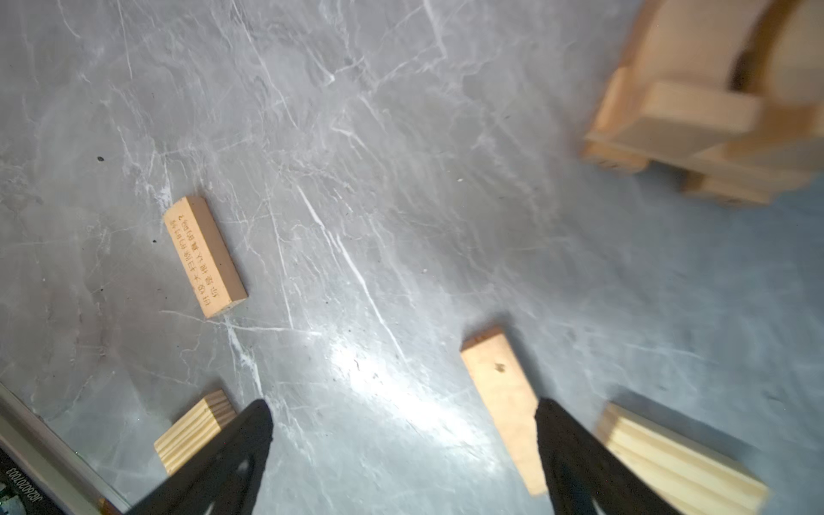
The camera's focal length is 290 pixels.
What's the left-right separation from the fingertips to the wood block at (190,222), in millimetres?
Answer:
Left 139 millimetres
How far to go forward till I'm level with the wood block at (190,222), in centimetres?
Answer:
Approximately 12 centimetres
